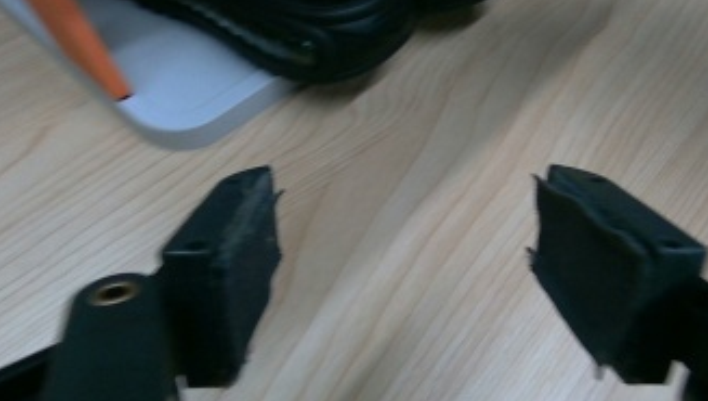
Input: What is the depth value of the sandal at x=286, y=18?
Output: roughly 18.3 centimetres
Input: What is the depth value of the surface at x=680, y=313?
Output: roughly 7.1 centimetres
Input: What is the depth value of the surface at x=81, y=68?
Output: roughly 19.1 centimetres
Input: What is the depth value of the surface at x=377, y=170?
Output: roughly 19.3 centimetres
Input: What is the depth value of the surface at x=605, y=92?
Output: roughly 23.2 centimetres
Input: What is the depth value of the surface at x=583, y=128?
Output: roughly 21.7 centimetres
